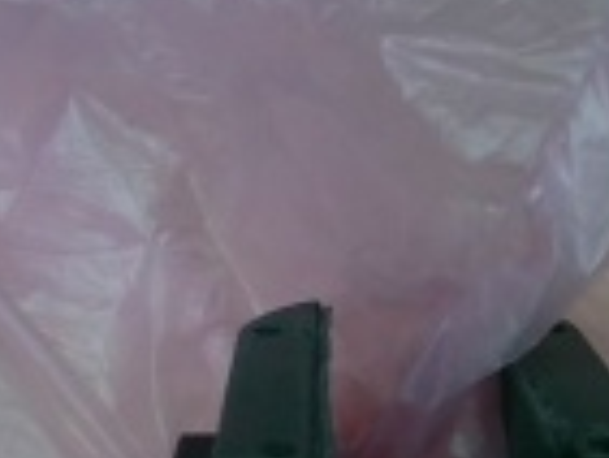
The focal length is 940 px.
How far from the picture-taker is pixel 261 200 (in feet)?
0.393

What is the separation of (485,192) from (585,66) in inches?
1.22

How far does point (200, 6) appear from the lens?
15.0cm

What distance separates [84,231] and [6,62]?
0.122 ft

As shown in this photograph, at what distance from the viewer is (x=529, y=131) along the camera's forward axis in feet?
0.423

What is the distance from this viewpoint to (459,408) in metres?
0.091

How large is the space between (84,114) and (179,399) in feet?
0.161

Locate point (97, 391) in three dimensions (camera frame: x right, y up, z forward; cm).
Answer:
(-2.2, -1.7, 9.9)

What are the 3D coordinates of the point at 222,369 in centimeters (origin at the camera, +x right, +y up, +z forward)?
(-0.9, -1.5, 10.1)

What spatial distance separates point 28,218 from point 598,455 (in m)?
0.076

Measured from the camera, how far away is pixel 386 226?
117 millimetres

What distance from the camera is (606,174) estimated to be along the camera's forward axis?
120 mm

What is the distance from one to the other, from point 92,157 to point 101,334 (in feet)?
0.099

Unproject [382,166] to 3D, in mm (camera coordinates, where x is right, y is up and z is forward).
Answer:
(10, 8, 125)

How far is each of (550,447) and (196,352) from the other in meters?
0.043

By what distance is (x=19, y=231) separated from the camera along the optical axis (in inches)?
4.54

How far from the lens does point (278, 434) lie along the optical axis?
7.1 cm

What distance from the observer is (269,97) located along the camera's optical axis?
0.135 metres
